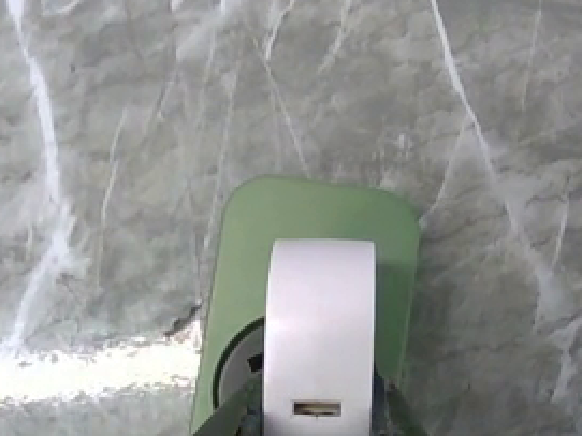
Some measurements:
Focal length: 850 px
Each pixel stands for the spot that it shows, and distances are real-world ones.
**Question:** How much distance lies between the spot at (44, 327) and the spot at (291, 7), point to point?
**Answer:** I get 107 mm.

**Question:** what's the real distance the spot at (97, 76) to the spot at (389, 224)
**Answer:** I'd say 94 mm.

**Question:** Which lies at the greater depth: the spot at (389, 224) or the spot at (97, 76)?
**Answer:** That would be the spot at (97, 76).

